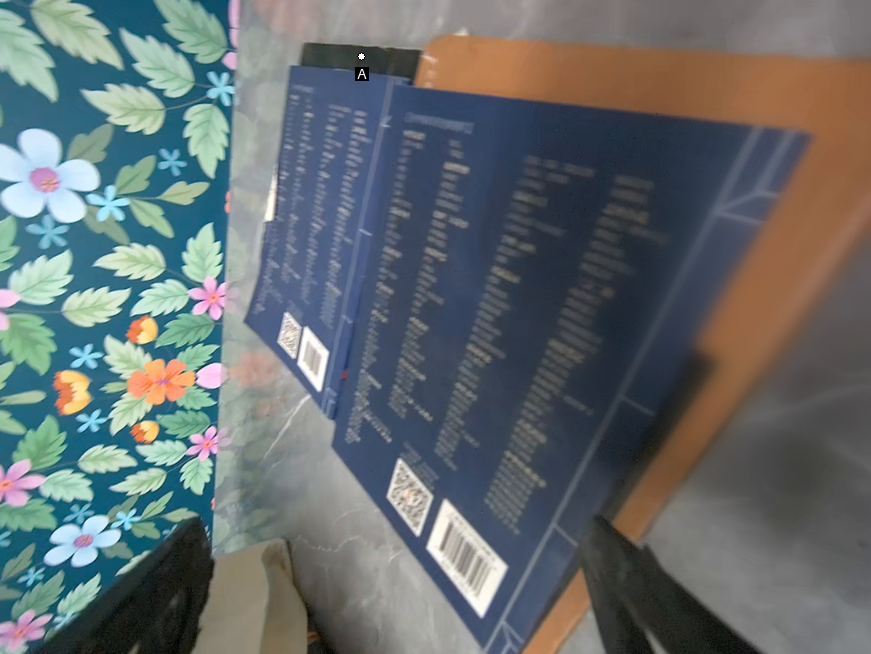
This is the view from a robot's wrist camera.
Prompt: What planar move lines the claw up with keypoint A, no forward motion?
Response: To line the gripper up with keypoint A, it should move 14mm to the left and 120mm up.

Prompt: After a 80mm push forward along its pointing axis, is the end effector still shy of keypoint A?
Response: yes

